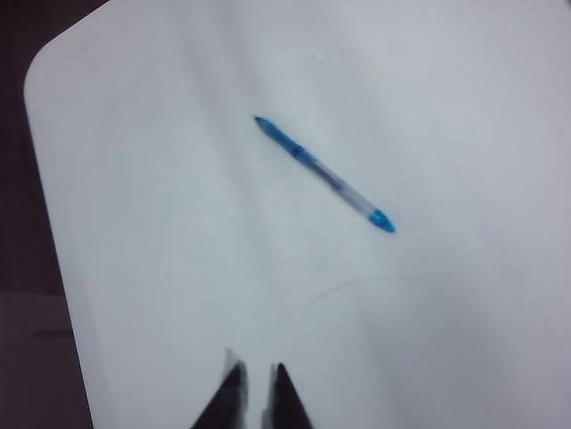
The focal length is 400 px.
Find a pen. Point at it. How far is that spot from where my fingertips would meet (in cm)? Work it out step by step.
Where the fingertips would meet: at (252, 371), depth ≈ 9.6 cm
Pen: at (363, 206), depth ≈ 28.5 cm
Forward = object depth − fingertip depth = 28.5 − 9.6 = 18.9 cm
Right of the fingertips ≈ 6.0 cm
Down from the fingertips ≈ -4.2 cm
Distance = √(forward² + right² + down²) = √(18.9² + 6.0² + (-4.2)²) = 20.3 cm
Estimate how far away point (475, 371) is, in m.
0.25
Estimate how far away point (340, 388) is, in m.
0.27
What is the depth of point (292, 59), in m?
0.33
